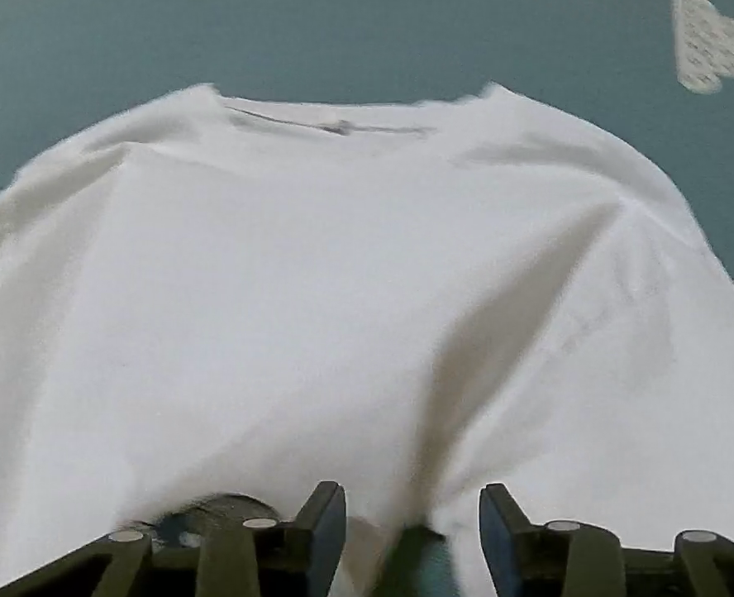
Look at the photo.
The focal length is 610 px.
Comparing how far the spot at pixel (x=686, y=34) and the spot at pixel (x=12, y=355) are from the camera, the farther is the spot at pixel (x=686, y=34).
The camera is separated from the spot at pixel (x=363, y=193) by 0.314 m.
In this image, the depth of the spot at pixel (x=156, y=158) is roughly 0.364 m.
